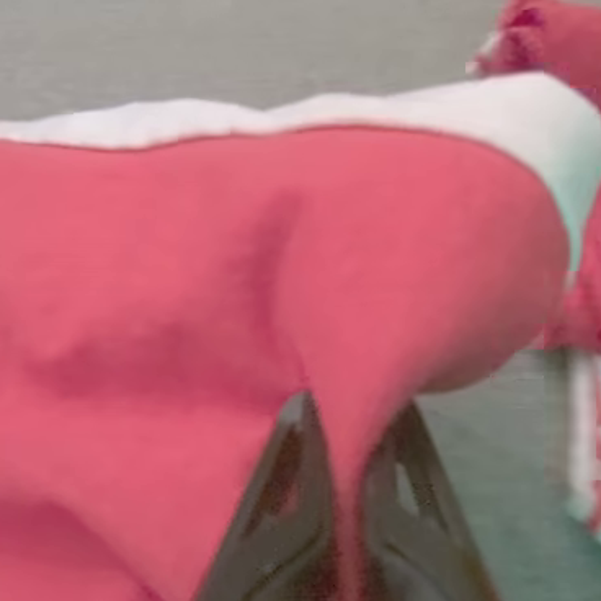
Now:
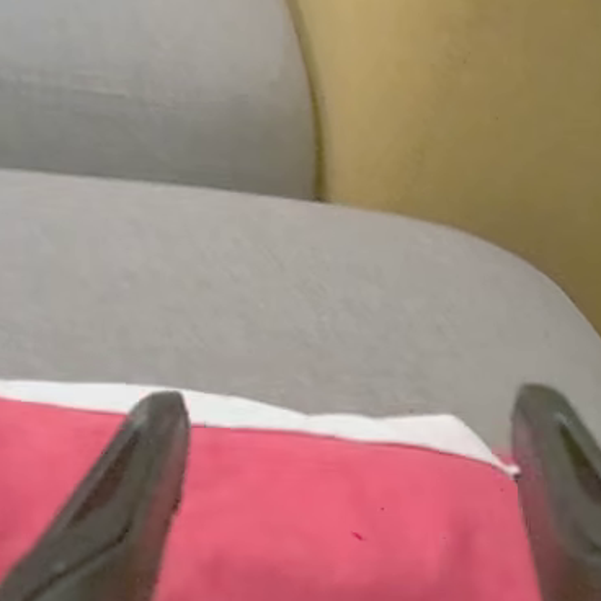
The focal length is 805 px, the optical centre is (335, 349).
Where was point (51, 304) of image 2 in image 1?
[474, 5]
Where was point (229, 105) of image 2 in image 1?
out of view
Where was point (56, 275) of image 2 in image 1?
out of view
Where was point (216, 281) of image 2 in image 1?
out of view
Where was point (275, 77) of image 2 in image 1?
out of view
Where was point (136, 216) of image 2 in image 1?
out of view
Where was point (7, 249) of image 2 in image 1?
out of view
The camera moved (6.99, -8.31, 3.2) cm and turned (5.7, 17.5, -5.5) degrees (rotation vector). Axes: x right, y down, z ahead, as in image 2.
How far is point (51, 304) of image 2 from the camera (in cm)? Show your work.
In image 1: (474, 5)
Lens distortion: small
Corrected for the turn = (474, 5) rotated by (-5.7, -17.5, 5.5) degrees = (253, 102)
Disparity in x = 253 - 51 = 202 px
Pixels from centre = 253 - 335 = -82 px
Depth = (focal length · move right - pixels from centre · move ahead) / disparity = (805 · 6.99 - (-82) · 3.2) / 202 = (5626.95 - (-262.4)) / 202 = 5889.35 / 202 = 29.2 cm
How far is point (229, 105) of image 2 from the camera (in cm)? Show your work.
In image 1: out of view, so can't triangulate
Depth by eye ≈ 49.0 cm
